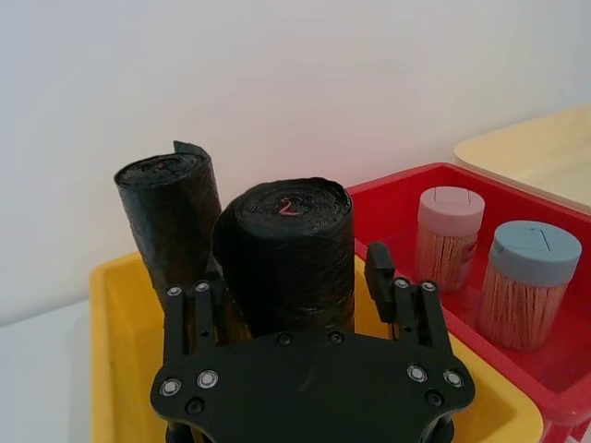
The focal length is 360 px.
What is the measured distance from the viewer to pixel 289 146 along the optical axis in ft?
1.296

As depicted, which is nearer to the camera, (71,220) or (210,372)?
(210,372)

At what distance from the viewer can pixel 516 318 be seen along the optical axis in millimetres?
272

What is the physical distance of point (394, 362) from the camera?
112 mm

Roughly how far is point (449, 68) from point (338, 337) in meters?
0.445

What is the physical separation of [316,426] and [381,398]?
0.020 m

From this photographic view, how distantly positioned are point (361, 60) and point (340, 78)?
0.031m

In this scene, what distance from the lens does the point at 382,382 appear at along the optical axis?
10.6 centimetres

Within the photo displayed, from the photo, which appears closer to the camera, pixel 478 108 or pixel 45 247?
pixel 45 247

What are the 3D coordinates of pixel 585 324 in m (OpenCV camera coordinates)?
(0.253, 0.088, 0.312)

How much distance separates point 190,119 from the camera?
0.335m

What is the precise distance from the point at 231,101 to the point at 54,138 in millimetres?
153

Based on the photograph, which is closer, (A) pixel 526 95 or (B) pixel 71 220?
(B) pixel 71 220

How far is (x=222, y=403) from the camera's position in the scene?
10.0cm

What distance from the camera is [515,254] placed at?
249 mm

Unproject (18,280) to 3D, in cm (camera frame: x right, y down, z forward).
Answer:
(-26.0, 5.4, 33.8)

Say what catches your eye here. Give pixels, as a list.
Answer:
- plain black roll (170, 207)
- bag (285, 250)

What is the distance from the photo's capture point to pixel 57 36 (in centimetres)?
26.6
